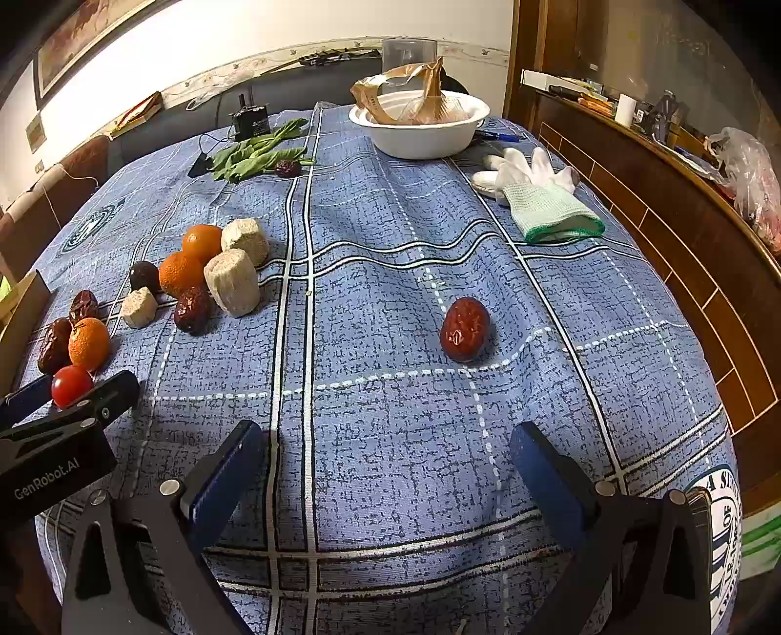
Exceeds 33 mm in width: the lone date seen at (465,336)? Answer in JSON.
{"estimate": false}

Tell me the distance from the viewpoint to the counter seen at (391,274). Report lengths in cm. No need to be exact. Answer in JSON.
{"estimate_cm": 16}

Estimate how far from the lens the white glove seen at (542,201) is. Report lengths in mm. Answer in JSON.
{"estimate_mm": 185}

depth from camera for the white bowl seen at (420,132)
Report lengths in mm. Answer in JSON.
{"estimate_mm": 223}

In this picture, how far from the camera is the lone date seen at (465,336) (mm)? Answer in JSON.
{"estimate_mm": 121}

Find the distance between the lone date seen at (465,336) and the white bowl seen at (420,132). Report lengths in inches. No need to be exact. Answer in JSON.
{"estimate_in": 8}

